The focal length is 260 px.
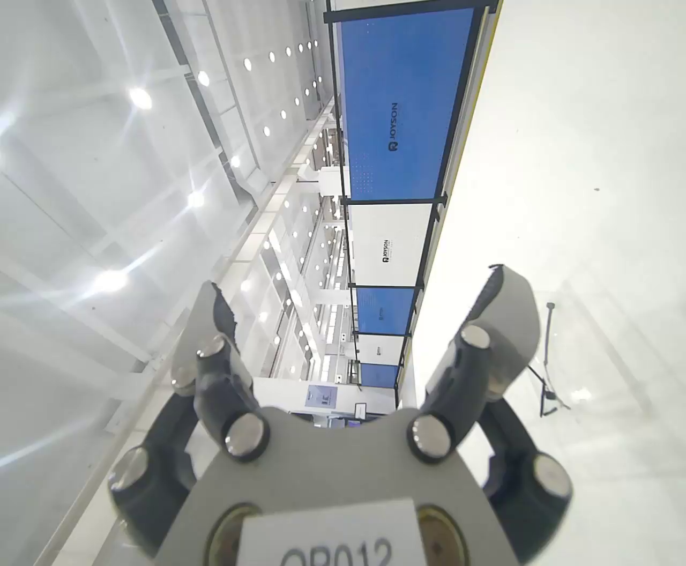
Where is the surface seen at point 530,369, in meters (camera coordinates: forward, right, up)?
(0.234, 0.177, -0.098)

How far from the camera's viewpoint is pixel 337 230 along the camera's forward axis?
6.383 metres

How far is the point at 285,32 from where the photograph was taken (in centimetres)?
476.6

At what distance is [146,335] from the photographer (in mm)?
3017

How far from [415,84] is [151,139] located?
288.2cm

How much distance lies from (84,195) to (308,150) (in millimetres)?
4690

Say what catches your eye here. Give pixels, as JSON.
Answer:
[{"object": "zip ties", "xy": [546, 356]}]

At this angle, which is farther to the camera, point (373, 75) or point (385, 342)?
point (385, 342)

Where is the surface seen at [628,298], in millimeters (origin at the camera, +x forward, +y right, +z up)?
(145, 169, -18)

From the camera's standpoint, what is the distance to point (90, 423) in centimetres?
256.4

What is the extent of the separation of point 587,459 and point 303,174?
6.358 m

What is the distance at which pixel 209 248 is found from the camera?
12.559 feet

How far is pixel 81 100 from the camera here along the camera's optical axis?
2060 millimetres

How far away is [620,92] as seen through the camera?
0.486 ft

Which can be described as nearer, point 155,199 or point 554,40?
point 554,40

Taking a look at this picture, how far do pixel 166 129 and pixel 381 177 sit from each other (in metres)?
2.663

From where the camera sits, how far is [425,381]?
2.250 ft

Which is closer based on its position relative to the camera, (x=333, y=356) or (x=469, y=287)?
(x=469, y=287)
